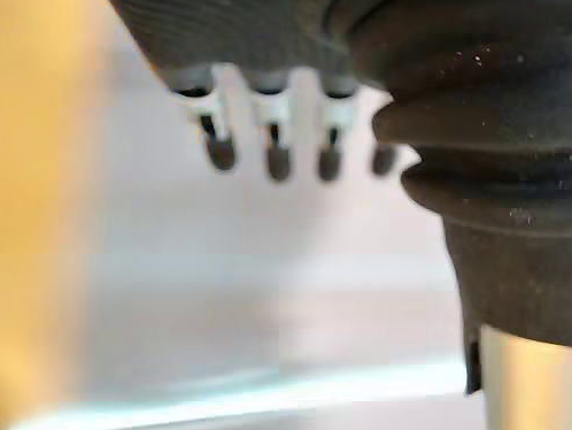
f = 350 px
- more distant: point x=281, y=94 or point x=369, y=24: point x=281, y=94
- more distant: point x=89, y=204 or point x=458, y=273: point x=89, y=204
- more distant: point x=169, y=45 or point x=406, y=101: point x=169, y=45
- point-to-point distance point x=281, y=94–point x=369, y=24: 8 centimetres
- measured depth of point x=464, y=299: 7 centimetres
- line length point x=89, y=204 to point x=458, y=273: 23 centimetres
